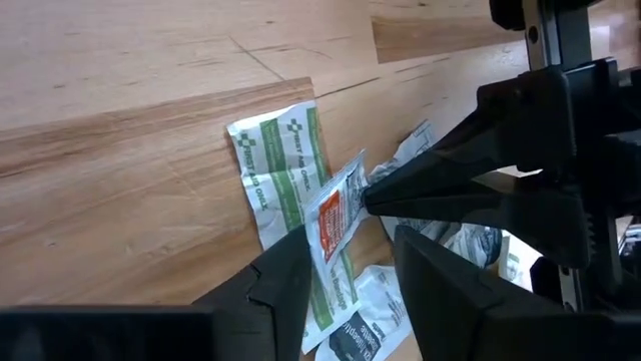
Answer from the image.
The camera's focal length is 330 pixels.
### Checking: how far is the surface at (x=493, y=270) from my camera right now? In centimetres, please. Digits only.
21.7

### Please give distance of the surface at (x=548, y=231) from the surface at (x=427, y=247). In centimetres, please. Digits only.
6.6

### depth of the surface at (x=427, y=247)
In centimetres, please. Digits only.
8.3

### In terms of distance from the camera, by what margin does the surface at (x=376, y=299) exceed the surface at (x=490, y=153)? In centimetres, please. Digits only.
2.5

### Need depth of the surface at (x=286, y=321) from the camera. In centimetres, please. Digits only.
7.0

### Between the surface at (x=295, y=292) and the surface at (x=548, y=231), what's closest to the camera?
surface at (x=295, y=292)

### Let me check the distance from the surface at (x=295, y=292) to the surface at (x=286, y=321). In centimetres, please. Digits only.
0.9

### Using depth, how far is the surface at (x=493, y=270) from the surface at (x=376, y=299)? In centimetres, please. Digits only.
11.4

